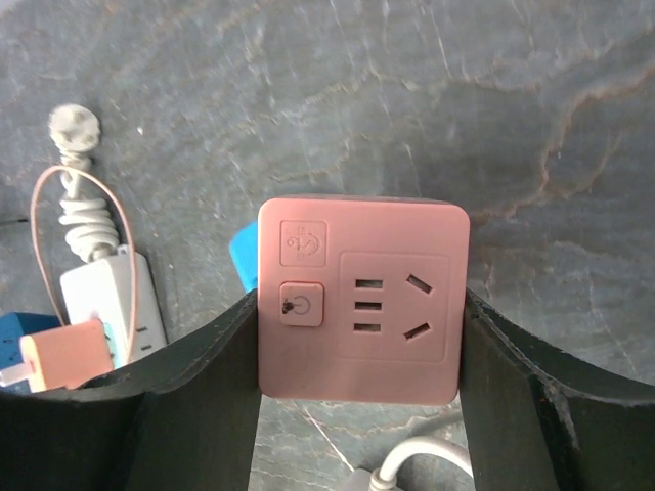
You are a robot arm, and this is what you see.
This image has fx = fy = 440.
> Which one is closer to the lens, point (557,246) or point (439,432), in this image?
Point (557,246).
> Which one is closer to the lens, point (625,31) or point (505,320), in this image?
Point (505,320).
> depth from camera for point (606,342)
About 5.9 inches.
